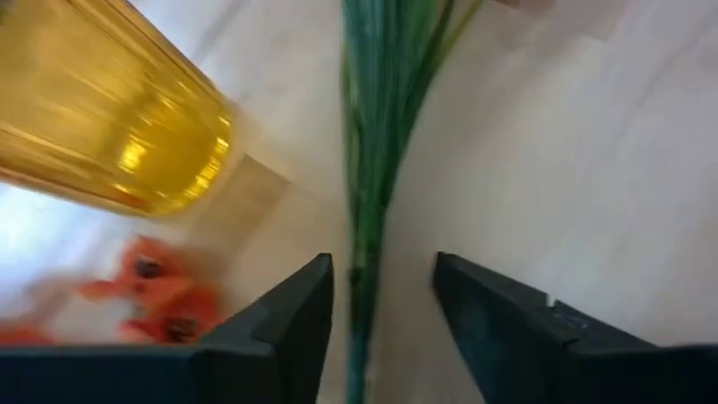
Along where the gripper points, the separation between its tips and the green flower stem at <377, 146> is 0.3 inches.
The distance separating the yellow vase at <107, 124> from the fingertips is 3.5 inches.
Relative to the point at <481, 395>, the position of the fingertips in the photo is higher.
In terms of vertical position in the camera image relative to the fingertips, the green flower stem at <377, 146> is further up.
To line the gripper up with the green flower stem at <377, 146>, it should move 0.2 inches to the left and 1.4 inches up.
